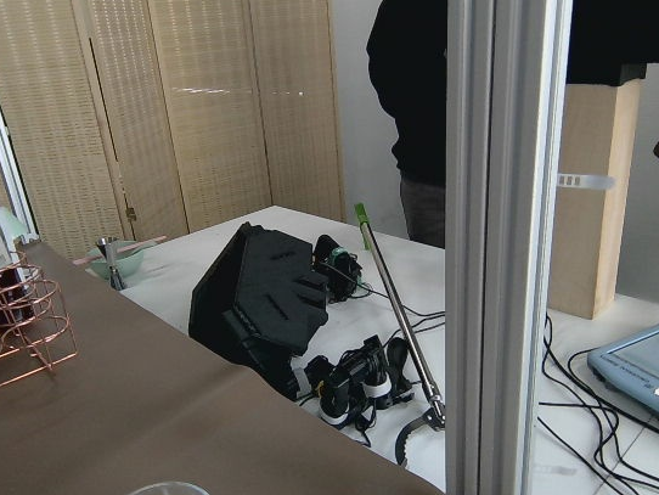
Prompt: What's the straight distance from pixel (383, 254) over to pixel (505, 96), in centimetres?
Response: I get 101.9 centimetres.

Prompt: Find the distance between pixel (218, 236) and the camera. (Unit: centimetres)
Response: I'd estimate 153.2 centimetres.

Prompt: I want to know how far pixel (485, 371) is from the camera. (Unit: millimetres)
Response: The camera is 397 millimetres from pixel (485, 371).

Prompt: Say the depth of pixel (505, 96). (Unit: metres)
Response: I'd estimate 0.324 metres.

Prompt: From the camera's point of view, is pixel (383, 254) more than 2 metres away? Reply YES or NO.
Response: NO

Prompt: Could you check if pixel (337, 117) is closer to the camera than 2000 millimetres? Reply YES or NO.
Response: NO

